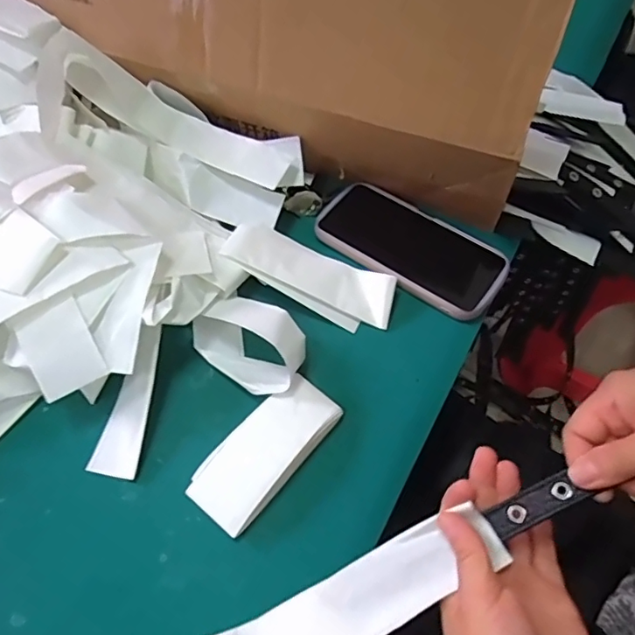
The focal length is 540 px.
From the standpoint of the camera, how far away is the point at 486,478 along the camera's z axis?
0.323 m

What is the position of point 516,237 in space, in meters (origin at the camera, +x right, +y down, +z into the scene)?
(0.186, -0.075, 0.505)

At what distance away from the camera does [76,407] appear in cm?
41.2

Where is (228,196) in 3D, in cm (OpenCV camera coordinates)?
(-8.0, -11.0, 49.0)

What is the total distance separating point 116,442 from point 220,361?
0.096m

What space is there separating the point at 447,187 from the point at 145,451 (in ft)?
1.103

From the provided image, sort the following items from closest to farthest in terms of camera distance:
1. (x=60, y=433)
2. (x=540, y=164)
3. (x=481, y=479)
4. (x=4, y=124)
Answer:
1. (x=481, y=479)
2. (x=60, y=433)
3. (x=4, y=124)
4. (x=540, y=164)

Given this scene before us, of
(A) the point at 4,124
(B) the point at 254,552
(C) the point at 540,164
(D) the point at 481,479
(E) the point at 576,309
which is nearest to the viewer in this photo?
(D) the point at 481,479

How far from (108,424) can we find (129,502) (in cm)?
6.1

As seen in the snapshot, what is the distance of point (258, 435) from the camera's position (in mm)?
384

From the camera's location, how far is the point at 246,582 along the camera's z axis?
0.347m

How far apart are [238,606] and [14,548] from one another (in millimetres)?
157

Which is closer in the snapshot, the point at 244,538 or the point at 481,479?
the point at 481,479

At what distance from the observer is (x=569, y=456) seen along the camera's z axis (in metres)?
0.316

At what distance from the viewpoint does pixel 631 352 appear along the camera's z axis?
126.0cm

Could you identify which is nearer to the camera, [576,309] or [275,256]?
[275,256]

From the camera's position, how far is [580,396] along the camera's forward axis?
1099 mm

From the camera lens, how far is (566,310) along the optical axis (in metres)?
0.914

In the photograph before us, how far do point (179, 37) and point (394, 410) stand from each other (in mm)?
370

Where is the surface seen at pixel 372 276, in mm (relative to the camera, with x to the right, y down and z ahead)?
(47, -35, 464)

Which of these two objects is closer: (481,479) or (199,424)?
(481,479)

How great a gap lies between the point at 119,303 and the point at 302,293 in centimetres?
14.4

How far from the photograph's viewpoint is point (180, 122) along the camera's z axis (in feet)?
1.669
